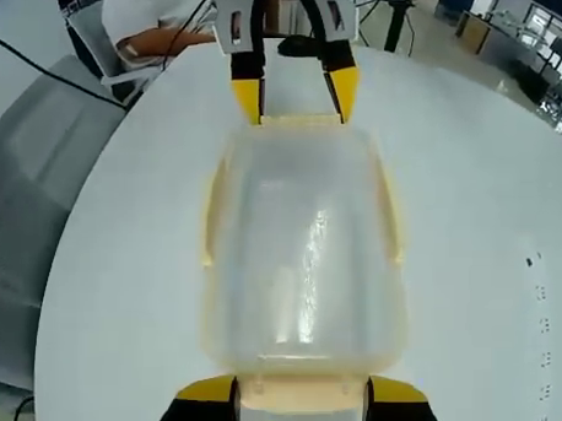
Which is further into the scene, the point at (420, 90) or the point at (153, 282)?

The point at (420, 90).

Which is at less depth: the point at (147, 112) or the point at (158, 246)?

The point at (158, 246).

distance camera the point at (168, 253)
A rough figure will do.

0.22 m.

